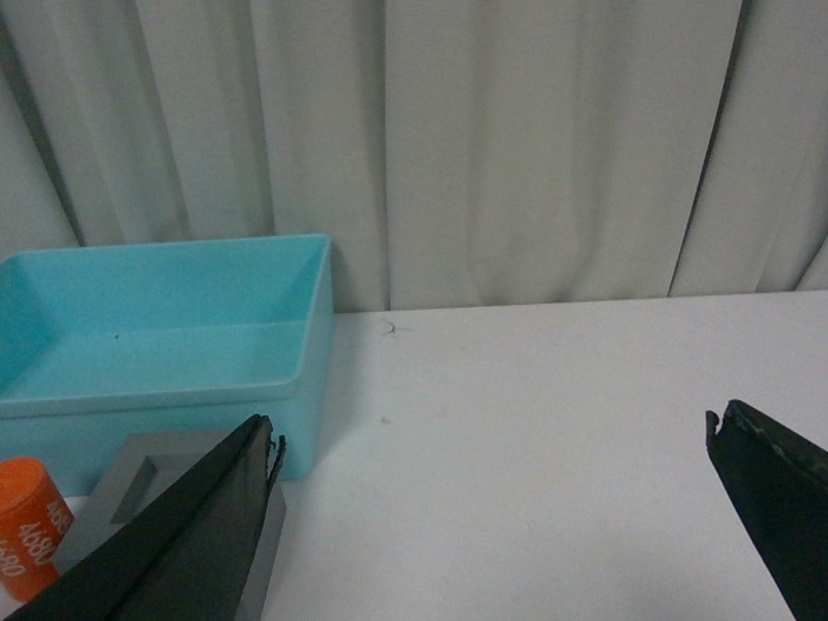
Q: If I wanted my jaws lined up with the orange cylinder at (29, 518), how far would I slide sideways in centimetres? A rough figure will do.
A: left: 24
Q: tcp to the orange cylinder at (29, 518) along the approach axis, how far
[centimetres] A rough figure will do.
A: 13
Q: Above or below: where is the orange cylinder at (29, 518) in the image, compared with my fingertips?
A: below
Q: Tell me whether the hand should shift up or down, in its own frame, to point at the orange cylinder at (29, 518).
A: down
